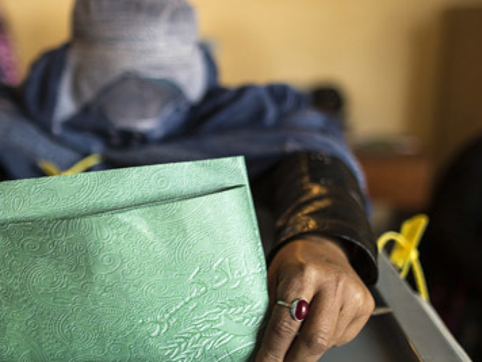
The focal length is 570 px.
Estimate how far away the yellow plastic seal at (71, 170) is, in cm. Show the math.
Edges: (39, 168), (101, 159)
True span ≈ 10.0 cm
Apparent span = √((101 - 39)² + (168 - 159)²) = 63 px
Distance = focal length × true span / apparent span = 570 × 10.0 / 63 = 90.5 cm
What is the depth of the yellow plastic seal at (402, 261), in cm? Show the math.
Edges: (424, 214), (425, 301)
True span ≈ 10.4 cm
Apparent span = √((425 - 424)² + (301 - 214)²) = 87 px
Distance = focal length × true span / apparent span = 570 × 10.4 / 87 = 68.1 cm
